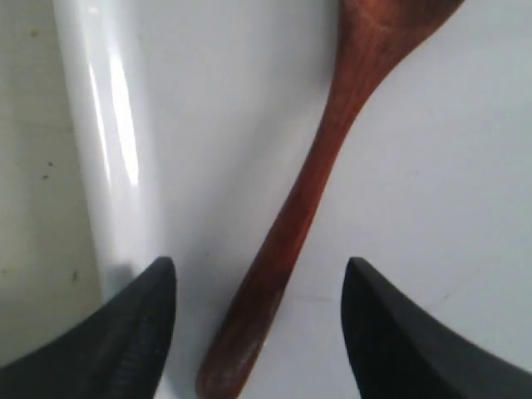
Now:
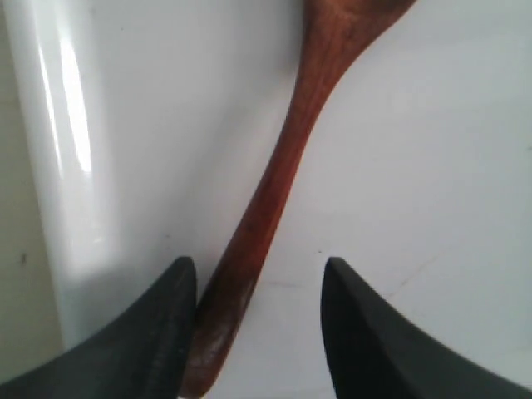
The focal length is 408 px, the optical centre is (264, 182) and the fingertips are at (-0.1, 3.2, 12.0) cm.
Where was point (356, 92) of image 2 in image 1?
[391, 102]
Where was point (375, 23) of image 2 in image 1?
[410, 36]
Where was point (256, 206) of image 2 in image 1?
[285, 215]
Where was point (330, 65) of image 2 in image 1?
[364, 78]
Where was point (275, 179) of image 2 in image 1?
[305, 189]
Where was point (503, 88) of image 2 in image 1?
out of view
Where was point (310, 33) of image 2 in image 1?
[345, 46]
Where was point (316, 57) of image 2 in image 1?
[350, 71]
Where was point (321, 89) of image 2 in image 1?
[353, 102]
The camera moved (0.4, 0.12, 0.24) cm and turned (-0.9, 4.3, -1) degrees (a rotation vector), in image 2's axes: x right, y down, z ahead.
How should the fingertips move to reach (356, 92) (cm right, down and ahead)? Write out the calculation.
Match in image 1: (391, 102)
Lens distortion: small, but the shift is too small to rely on once the turn is undone
Depth ≈ 13.7 cm
Right of the camera = (x − centre x) × depth ÷ focal length = (356 − 264) × 13.7 ÷ 408 = 3.1 cm
Down from the camera = (y − centre y) × depth ÷ focal length = (92 − 182) × 13.7 ÷ 408 = -3.0 cm
From the fingertips = (right, down, depth) − fingertips = (3.1, -3.0, 13.7) − (-0.1, 3.2, 12.0) = (3.2, -6.2, 1.7) cm
If I closed now, would that point be between the fingertips? no
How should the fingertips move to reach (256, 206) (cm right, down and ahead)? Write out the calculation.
Match in image 1: (285, 215)
Lens distortion: small
Corrected for the turn = (285, 215) rotated by (0.9, -4.3, 1) degrees = (254, 209)
Shift in y = 209 − 206 = 3 px, too small to triangulate
Depth ≈ 11.8 cm
Right of the camera = (x − centre x) × depth ÷ focal length = (256 − 264) × 11.8 ÷ 408 = -0.2 cm
Down from the camera = (y − centre y) × depth ÷ focal length = (206 − 182) × 11.8 ÷ 408 = 0.7 cm
From the fingertips = (right, down, depth) − fingertips = (-0.2, 0.7, 11.8) − (-0.1, 3.2, 12.0) = (-0.1, -2.5, -0.2) cm
If I closed now, would that point be between the fingertips? no
